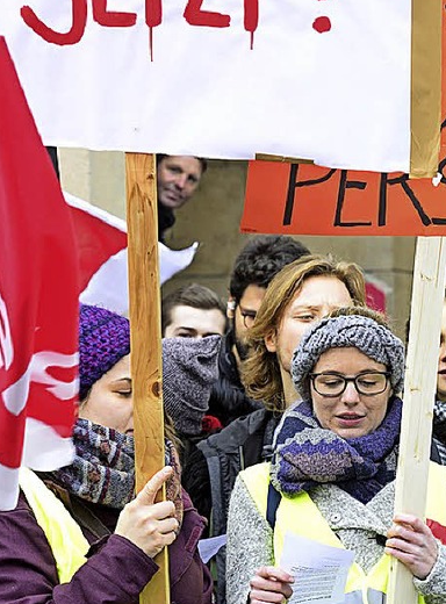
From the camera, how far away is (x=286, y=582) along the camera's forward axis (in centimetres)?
777

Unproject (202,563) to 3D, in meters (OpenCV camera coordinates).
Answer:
(-0.04, 0.53, 7.86)

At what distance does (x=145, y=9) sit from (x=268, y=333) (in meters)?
2.49

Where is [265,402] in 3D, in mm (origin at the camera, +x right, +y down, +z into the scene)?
(108, 255, 9811)

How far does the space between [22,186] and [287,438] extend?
2.27 m

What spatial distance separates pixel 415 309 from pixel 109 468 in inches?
51.8

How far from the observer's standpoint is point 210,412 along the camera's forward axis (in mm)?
10915

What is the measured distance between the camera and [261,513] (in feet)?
27.0

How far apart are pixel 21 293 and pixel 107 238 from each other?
4630 millimetres

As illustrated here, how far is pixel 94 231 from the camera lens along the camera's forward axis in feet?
34.9

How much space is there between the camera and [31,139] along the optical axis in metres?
6.27

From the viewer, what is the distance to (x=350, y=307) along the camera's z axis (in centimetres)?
899

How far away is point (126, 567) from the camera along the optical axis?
6939 millimetres

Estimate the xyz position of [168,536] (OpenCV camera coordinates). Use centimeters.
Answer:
(-10, 43, 706)

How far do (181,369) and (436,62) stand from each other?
265 cm

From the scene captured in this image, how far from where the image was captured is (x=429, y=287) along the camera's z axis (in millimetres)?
8449

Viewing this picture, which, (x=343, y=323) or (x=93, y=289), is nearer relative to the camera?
(x=343, y=323)

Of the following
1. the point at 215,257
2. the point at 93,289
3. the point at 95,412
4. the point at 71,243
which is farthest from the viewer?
the point at 215,257

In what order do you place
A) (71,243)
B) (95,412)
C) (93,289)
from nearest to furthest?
(71,243), (95,412), (93,289)

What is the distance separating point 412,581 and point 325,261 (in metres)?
1.90

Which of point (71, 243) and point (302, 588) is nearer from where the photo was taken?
point (71, 243)

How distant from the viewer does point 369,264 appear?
18.0 m

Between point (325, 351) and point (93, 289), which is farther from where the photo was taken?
point (93, 289)
